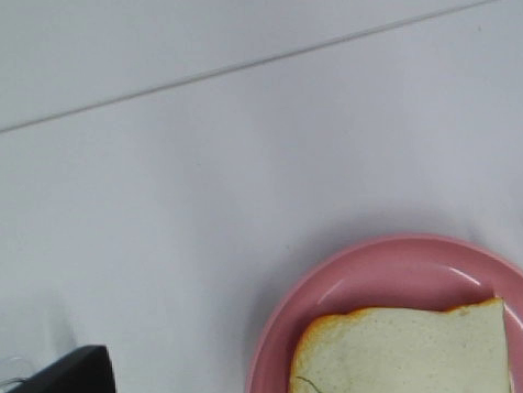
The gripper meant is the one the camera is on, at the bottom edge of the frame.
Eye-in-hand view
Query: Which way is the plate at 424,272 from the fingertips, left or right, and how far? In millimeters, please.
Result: About 62 mm to the right, I think.
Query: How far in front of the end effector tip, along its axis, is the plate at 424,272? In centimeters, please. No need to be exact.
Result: Approx. 21 cm.
